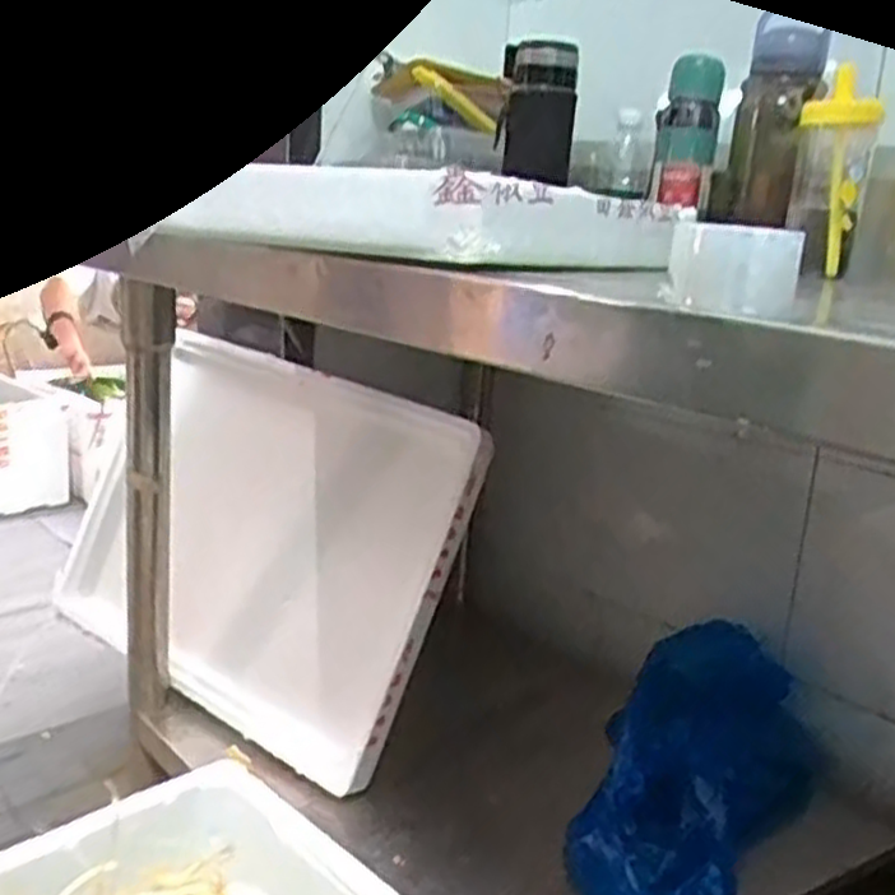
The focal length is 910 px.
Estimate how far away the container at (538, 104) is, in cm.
103.0
